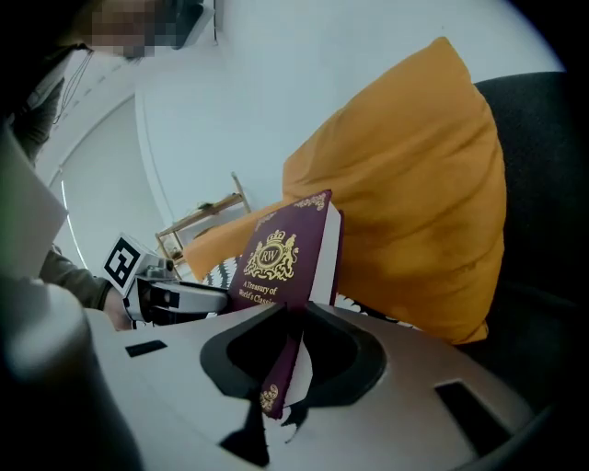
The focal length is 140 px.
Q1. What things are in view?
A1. A maroon book, orange cushions, a dark seat back, a wooden stand, gripper parts with a square marker, and a person.

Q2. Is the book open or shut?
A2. Shut

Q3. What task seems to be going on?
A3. A gripper seems to be picking up or placing a hardcover book.

Q4. how about the surface at (382, 195), is it farther than 30 cm from the camera
A4. nope

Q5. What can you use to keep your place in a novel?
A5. A bookmark

Q6. What is the distance between the camera and the surface at (222, 199)?
A6. I'd say 102.4 cm.

Q7. Distance of the book @ (281, 258) from the lens?
A7. About 13.9 cm from the camera.

